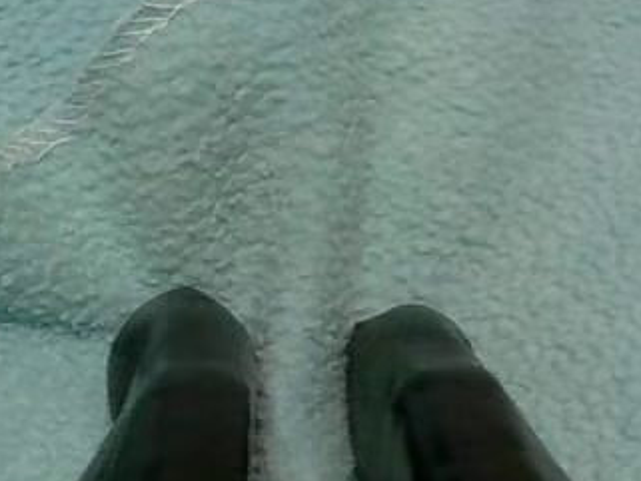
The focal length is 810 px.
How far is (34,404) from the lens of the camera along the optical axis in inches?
3.50

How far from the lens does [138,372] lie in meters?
0.077

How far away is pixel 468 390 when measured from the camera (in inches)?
2.99

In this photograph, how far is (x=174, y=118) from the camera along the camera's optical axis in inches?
3.88

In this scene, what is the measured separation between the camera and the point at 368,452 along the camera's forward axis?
85 millimetres

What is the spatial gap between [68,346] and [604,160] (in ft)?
0.244

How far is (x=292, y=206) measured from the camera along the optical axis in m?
0.100

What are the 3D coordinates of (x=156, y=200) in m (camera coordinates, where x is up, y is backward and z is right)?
(0.005, -0.097, -0.020)

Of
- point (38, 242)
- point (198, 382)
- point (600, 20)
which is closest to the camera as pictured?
point (198, 382)

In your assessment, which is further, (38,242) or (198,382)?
(38,242)

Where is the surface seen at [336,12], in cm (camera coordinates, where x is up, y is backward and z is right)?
(3.0, -10.9, 0.2)

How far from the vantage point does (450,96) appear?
0.363ft

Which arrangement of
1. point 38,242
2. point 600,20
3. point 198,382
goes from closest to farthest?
point 198,382 < point 38,242 < point 600,20

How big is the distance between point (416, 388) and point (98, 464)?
0.030 meters

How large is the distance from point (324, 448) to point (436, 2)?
6.2 centimetres

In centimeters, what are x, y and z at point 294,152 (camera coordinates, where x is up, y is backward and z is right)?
(1.1, -10.2, -0.3)

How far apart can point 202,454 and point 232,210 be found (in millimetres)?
40

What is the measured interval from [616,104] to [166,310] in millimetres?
70

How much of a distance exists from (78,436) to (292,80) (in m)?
0.051

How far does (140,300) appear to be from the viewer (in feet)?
0.306

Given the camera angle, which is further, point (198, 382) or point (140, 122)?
point (140, 122)

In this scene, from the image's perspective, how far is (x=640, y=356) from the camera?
105 mm
